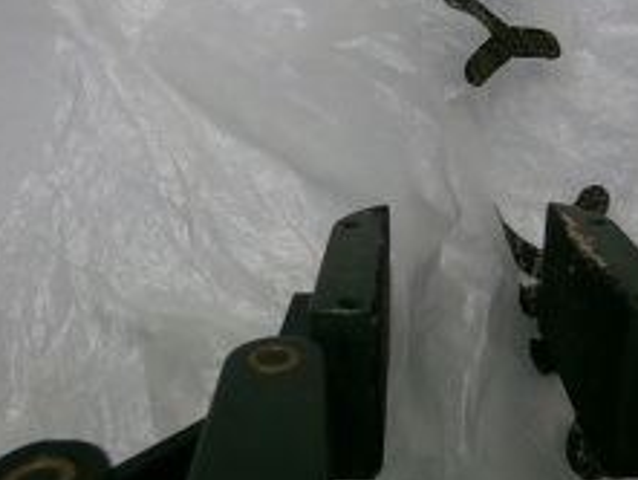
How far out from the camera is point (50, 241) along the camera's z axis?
12.0cm

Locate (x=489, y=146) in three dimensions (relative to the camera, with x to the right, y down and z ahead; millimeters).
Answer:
(33, -18, 119)

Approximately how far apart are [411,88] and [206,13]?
0.177 feet

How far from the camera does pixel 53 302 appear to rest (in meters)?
0.111

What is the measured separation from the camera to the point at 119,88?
0.145 meters

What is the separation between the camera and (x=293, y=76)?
0.443 ft

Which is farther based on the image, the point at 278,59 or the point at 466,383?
the point at 278,59

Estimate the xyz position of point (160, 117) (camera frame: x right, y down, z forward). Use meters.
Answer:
(-0.030, -0.024, 0.127)

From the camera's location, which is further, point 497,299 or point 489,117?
point 489,117

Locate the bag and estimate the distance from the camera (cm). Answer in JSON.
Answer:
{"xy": [232, 111], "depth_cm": 12.4}

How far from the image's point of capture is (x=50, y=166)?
0.139m

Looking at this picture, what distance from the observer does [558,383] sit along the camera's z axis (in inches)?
3.44

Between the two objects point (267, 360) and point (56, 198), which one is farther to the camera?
point (56, 198)

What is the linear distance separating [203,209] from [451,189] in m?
0.042

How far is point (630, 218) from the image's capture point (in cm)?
9.9

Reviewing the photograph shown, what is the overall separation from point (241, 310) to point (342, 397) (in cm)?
3.0

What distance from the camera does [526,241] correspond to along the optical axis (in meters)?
0.100
